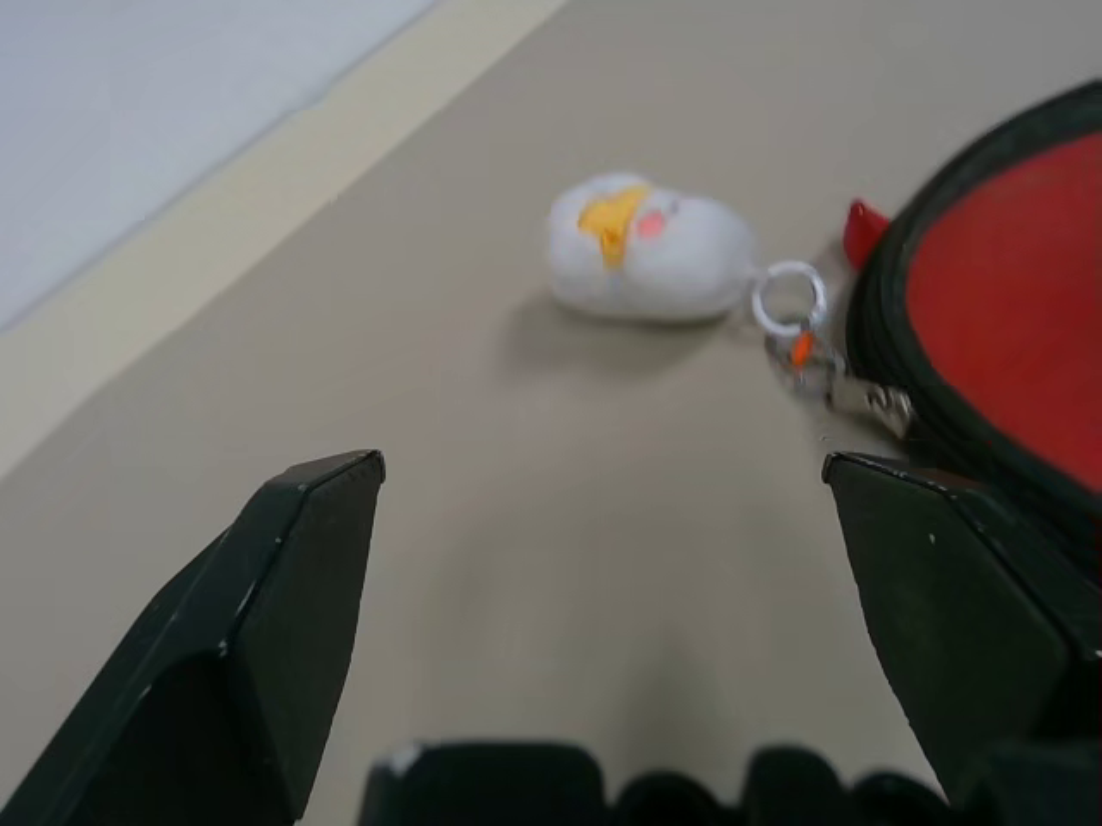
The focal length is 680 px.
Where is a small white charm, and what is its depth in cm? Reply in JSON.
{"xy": [653, 252], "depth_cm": 18.7}
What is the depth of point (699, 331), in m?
0.211
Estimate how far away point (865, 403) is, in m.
0.168
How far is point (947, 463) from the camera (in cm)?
15.0
